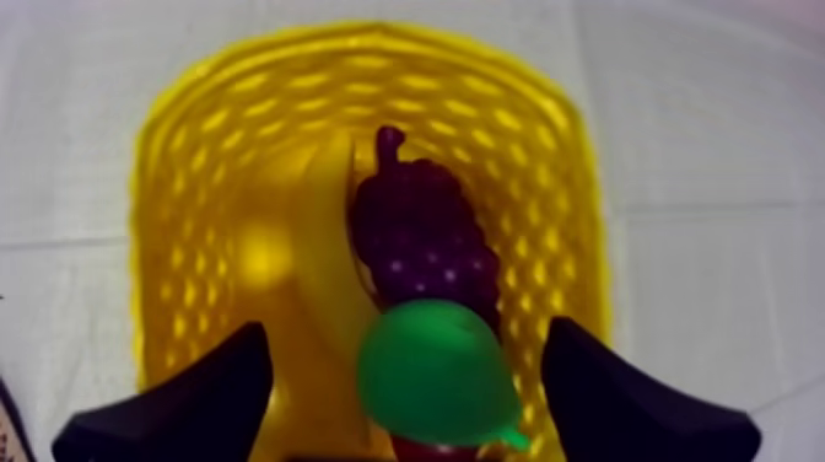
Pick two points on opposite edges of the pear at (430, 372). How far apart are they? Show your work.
Real size ≈ 6.4 cm
Endpoints: (357, 368), (510, 377)
Size in pixels = √((510 - 357)² + (377 - 368)²) = 153 px
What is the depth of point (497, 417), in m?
0.187
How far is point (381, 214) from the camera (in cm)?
22.9
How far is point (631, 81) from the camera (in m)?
0.323
